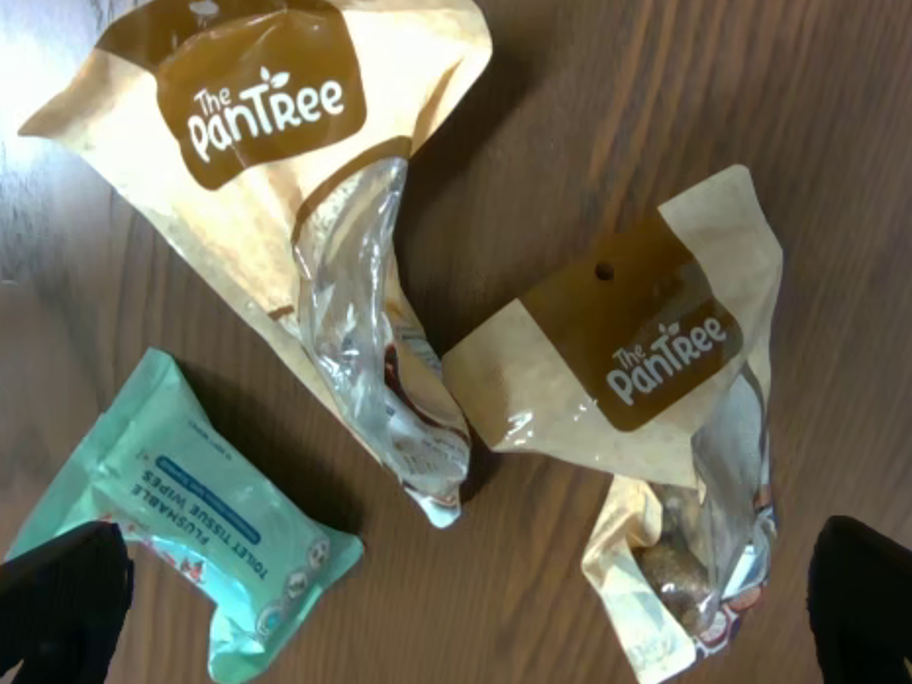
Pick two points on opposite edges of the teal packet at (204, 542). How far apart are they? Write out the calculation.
Actual span ≈ 11.1 cm
Endpoints: (76, 447), (303, 616)
Span in pixels = √((303 - 76)² + (616 - 447)²) = 283 px
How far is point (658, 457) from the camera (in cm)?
23.3
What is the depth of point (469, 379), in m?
0.25
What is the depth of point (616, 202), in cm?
25.9
